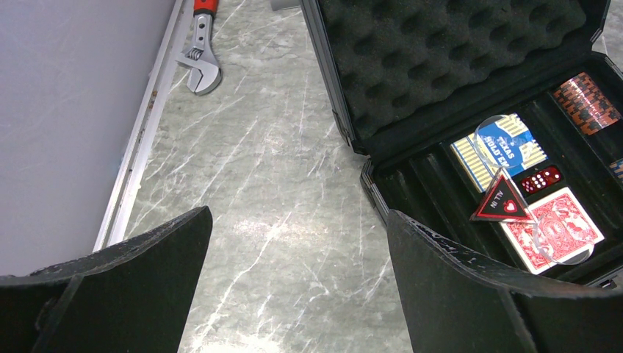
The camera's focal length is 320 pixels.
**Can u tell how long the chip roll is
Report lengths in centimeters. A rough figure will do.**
7 cm

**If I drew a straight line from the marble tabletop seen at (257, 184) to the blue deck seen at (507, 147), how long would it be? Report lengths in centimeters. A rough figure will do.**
30 cm

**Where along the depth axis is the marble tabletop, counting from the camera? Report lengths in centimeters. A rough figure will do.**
40 cm

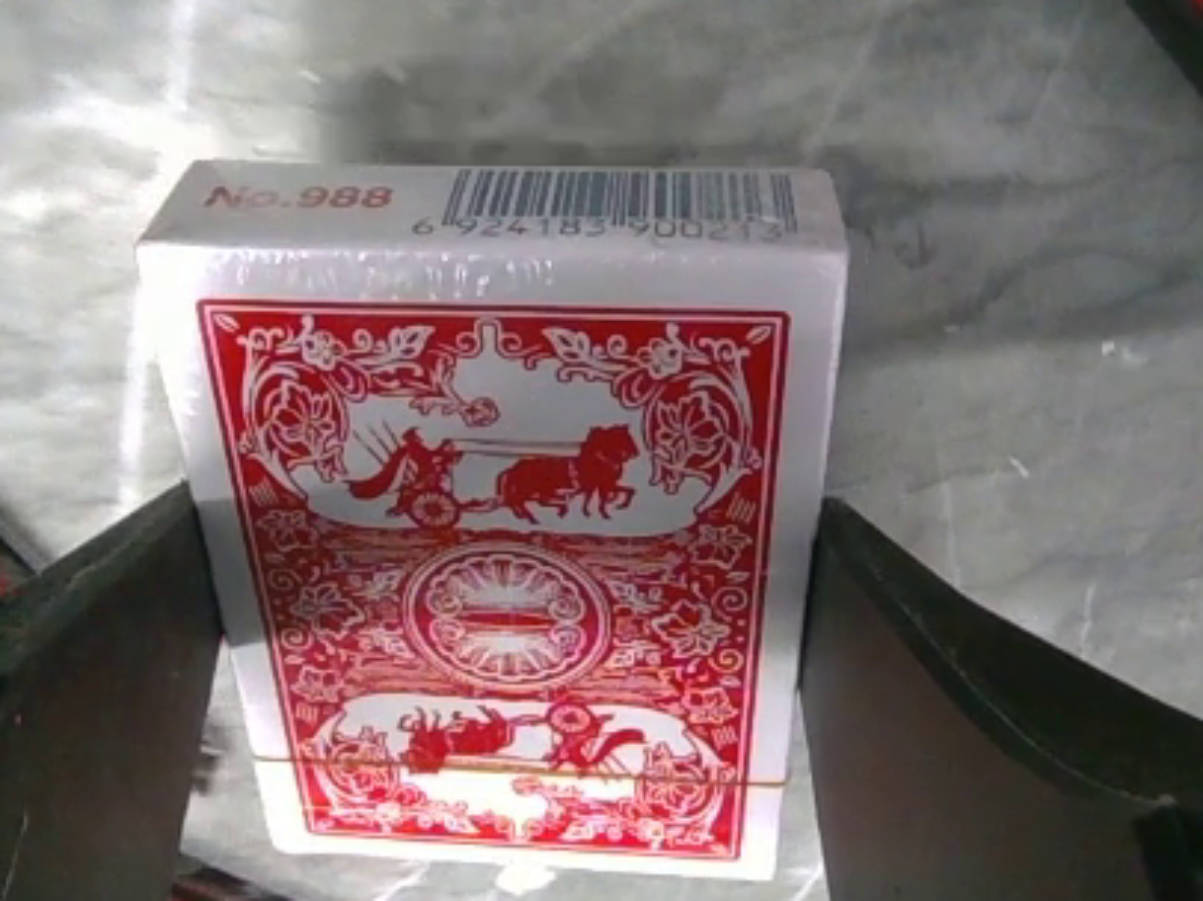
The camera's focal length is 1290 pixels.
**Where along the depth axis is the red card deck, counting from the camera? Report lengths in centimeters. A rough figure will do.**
13 cm

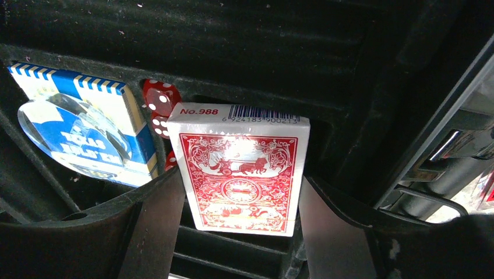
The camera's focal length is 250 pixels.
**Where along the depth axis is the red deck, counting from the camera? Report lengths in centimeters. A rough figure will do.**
12 cm

